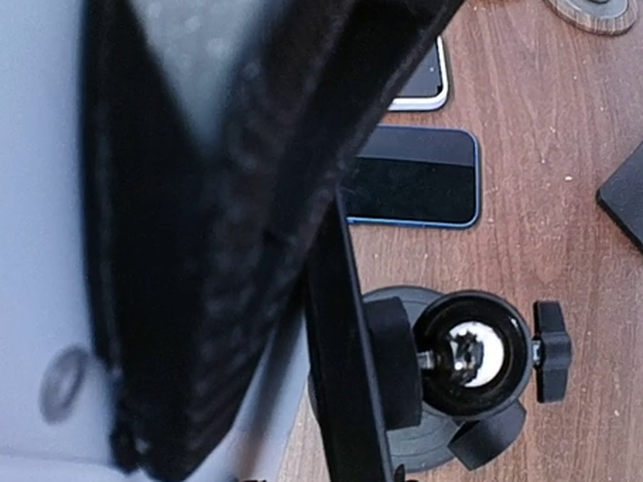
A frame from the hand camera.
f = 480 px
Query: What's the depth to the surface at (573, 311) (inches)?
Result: 10.8 in
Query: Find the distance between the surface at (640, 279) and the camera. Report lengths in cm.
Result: 27.2 cm
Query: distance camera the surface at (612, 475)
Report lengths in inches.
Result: 9.4 in
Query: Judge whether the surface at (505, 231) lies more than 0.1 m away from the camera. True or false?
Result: True
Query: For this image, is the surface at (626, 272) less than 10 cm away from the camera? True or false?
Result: False
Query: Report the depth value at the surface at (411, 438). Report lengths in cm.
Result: 26.5 cm
